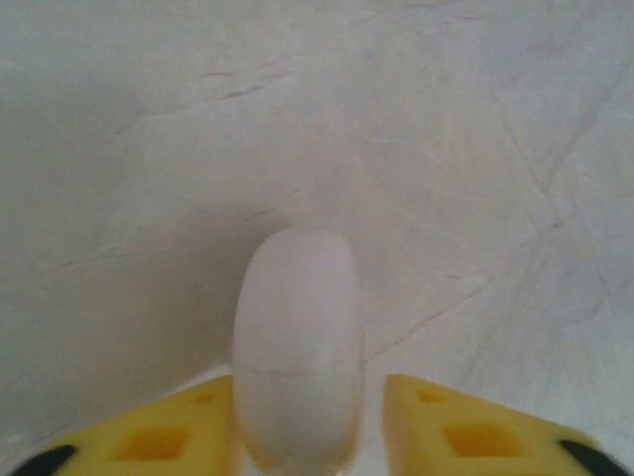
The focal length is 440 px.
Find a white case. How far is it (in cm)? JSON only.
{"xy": [294, 343], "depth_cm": 6.5}
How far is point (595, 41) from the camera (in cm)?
15.0
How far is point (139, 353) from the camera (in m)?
0.094
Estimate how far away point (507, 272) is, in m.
0.150
